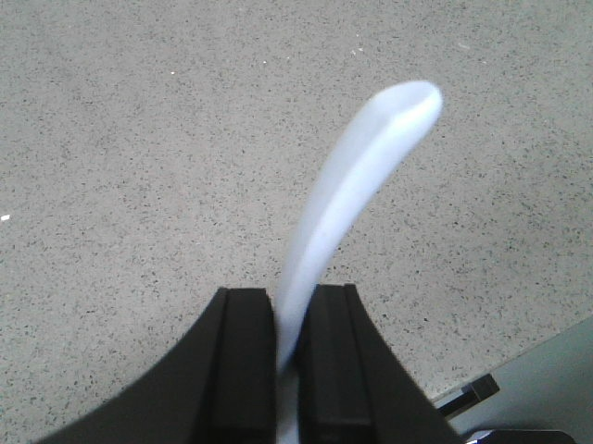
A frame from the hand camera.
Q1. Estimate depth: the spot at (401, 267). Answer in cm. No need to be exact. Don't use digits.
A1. thirty-four centimetres

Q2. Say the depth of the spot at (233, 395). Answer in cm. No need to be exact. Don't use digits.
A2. eight centimetres

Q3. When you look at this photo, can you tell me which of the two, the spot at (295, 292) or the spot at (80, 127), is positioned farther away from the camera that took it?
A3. the spot at (80, 127)

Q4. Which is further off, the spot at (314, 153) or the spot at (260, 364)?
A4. the spot at (314, 153)

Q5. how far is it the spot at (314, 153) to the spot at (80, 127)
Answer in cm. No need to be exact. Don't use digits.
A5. twenty-one centimetres

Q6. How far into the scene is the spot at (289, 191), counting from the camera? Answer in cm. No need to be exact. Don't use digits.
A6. thirty-seven centimetres

